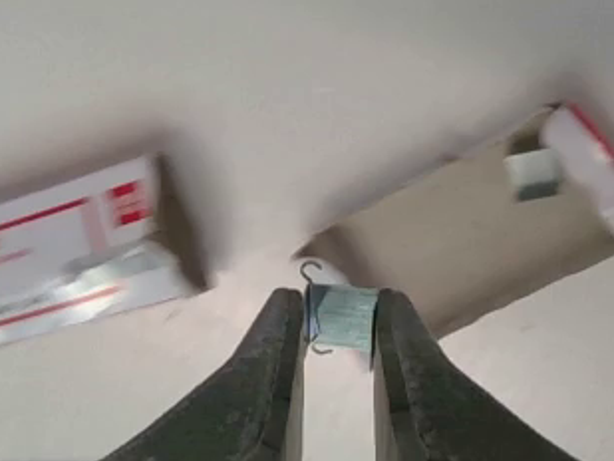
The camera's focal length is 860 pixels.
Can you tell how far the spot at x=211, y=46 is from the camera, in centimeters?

about 21.7 centimeters

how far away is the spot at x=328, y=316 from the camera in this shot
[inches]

about 5.7 inches

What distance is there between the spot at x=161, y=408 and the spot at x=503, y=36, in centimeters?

about 14.3 centimeters

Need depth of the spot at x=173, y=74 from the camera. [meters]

about 0.221 meters

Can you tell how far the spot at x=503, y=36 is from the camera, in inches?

about 7.9 inches

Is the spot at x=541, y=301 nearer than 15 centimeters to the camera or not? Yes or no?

no

